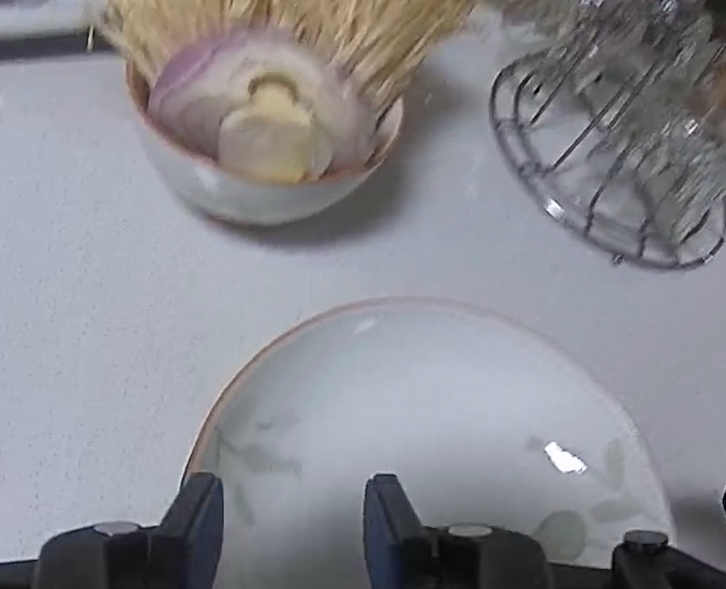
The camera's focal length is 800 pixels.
(1) What is the depth value of pixel 133,146? Measure in cm.
Solution: It's about 37.4 cm away.
(2) I'd like the distance from the camera to pixel 124,187. Measure in cm.
Solution: That's 35.9 cm.
(3) In terms of distance to the camera, which is greater: pixel 709,229 or pixel 615,378?
Solution: Pixel 709,229 is the farther one.
(4) What's the camera's distance to pixel 708,434? Measure in cm.
Solution: Estimated at 38.5 cm.
(5) At what distance from the camera does pixel 598,449 appear? Measure in cm.
Solution: About 31.3 cm from the camera.
(6) Using depth, how far is pixel 709,229 from pixel 598,449? Measure in cm.
Solution: Somewhere around 22.8 cm.
(7) Tell me if pixel 487,487 is nearer to the camera than 66 cm.
Solution: yes
(8) need distance pixel 133,146 to pixel 615,378
Measure in cm.
Solution: That's roughly 26.3 cm.
